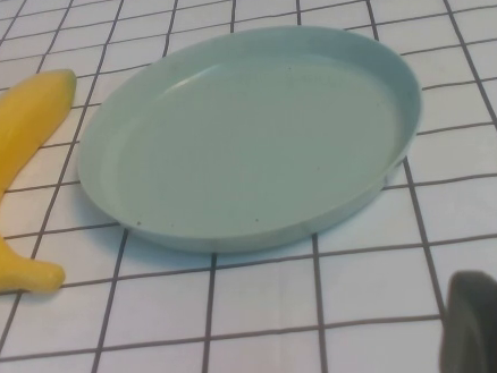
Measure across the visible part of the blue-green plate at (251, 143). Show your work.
True span: about 19.5 cm
Edge pixels: (81, 183), (421, 98)
Span in the image = sqrt((421 - 81)^2 + (183 - 98)^2) = 350 px
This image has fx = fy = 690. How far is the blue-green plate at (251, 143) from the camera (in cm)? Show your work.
Depth = focal length * true span / span in the image = 690 * 19.5 / 350 = 38.4 cm
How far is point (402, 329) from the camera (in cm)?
28.9
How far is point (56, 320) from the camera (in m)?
0.335
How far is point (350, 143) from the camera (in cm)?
38.3
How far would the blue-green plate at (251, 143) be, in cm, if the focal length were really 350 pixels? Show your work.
Depth = focal length * true span / span in the image = 350 * 19.5 / 350 = 19.5 cm
